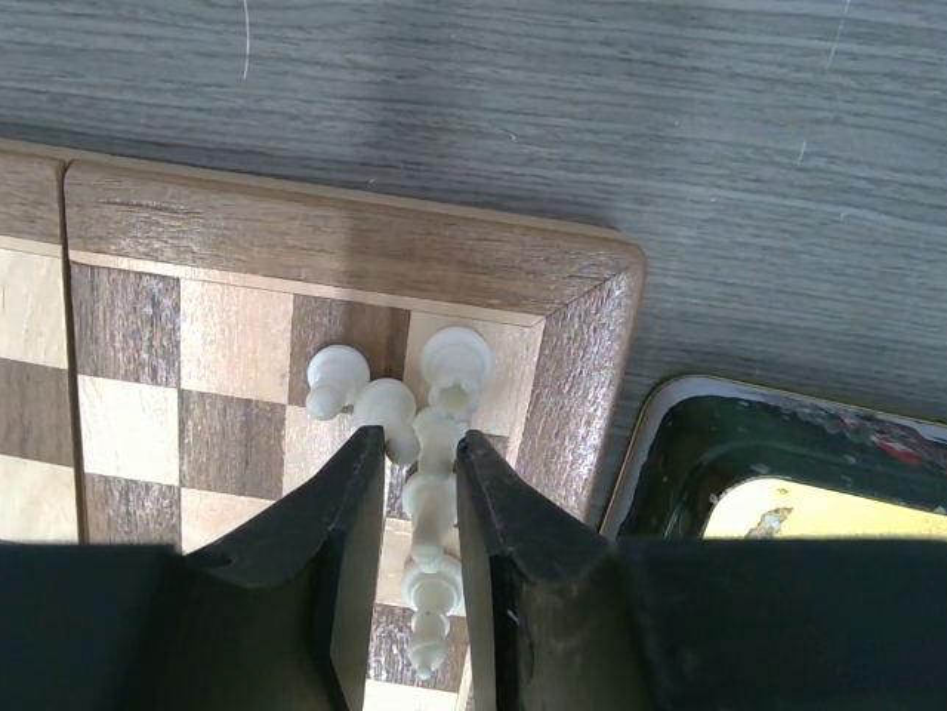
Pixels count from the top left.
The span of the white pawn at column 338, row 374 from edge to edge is 0.015 m.
